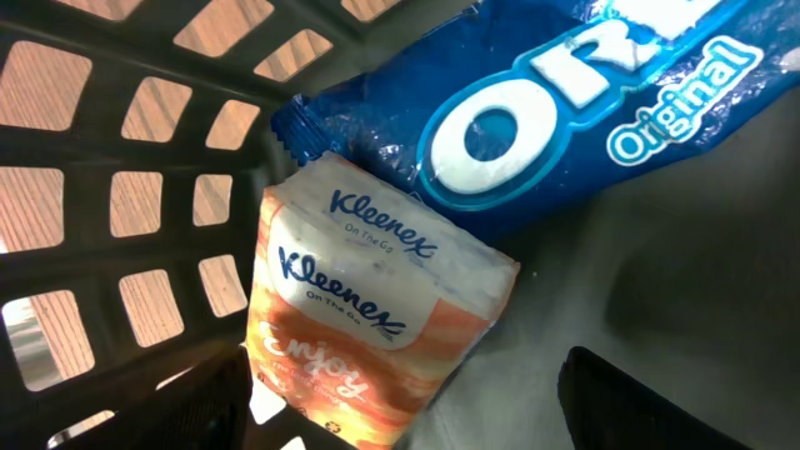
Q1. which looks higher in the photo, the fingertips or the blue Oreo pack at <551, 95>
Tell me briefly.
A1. In the photo, the blue Oreo pack at <551, 95> appears higher than the fingertips.

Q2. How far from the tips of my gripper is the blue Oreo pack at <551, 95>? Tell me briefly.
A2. The distance separating the blue Oreo pack at <551, 95> from the fingertips is 7.0 centimeters.

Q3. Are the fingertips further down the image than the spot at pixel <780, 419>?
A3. No.

